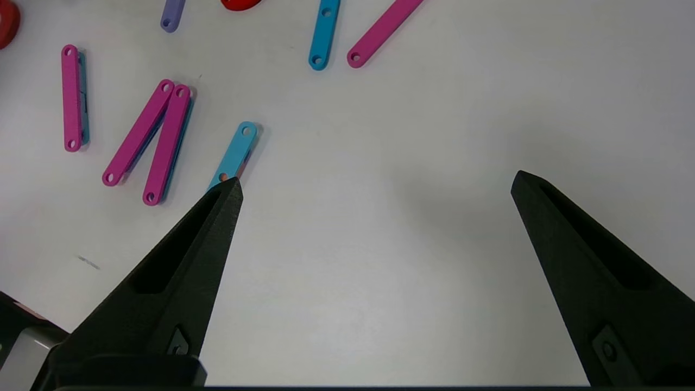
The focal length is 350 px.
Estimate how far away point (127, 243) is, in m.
0.366
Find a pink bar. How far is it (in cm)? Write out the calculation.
Pixel: (165, 152)
Edge pixels: (150, 205), (184, 85)
Size in pixels = sqrt((184 - 150)^2 + (205 - 85)^2) = 125 px
True size ≈ 12.9 cm
Depth = focal length * true size / size in pixels = 350 * 12.9 / 125 = 36.1 cm
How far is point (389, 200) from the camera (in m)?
0.314
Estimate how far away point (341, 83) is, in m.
0.341
